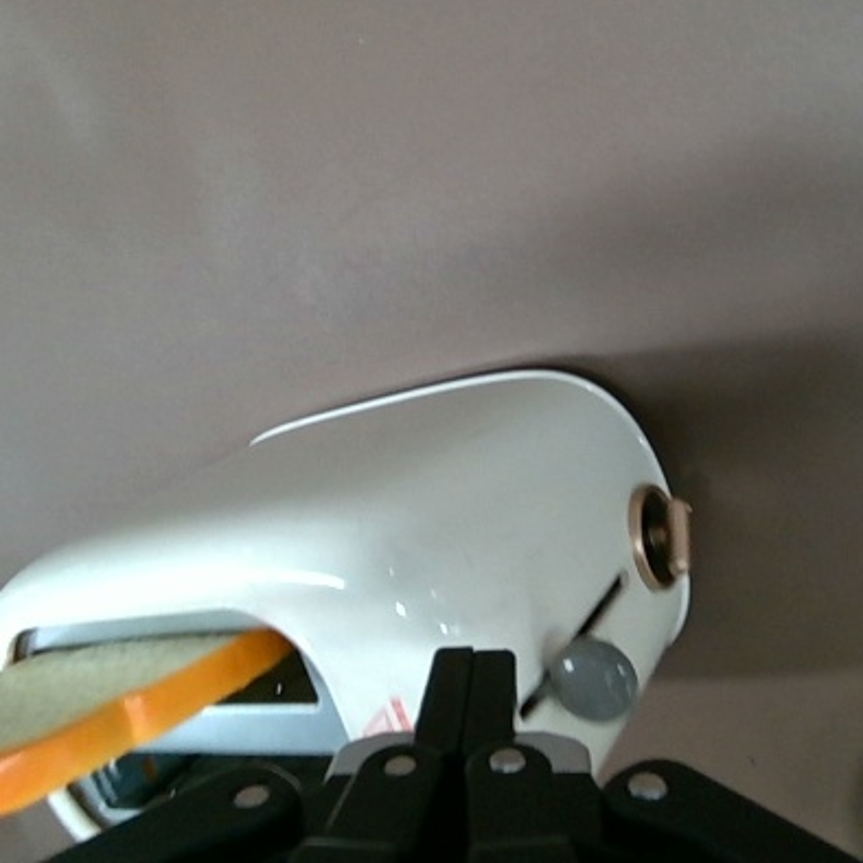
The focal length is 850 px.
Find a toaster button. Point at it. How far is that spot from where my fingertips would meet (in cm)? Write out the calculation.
Where the fingertips would meet: at (482, 679), depth ≈ 15.5 cm
Toaster button: at (594, 680), depth ≈ 21.9 cm
Ahead = object depth - fingertip depth = 21.9 - 15.5 = 6.4 cm
Right of the fingertips ≈ 2.5 cm
Down from the fingertips ≈ 2.2 cm
Distance = √(ahead² + right² + down²) = √(6.4² + 2.5² + 2.2²) = 7.2 cm
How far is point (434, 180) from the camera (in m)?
0.357
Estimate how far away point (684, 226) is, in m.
0.319
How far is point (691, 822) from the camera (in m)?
0.095
